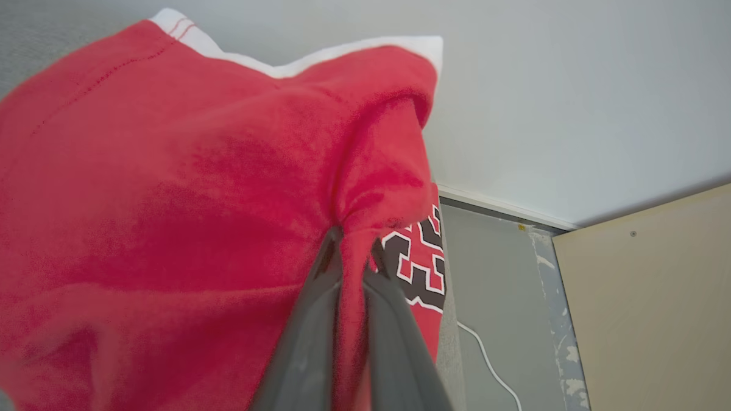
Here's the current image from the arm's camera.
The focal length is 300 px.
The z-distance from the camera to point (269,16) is 33.1 cm.
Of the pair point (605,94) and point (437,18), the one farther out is point (605,94).
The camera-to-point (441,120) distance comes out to 45.8 cm.
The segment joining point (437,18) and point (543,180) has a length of 41.0 cm.
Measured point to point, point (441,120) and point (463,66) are 8.8 cm apart.
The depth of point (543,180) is 59.6 cm.
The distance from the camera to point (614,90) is 40.8 cm.
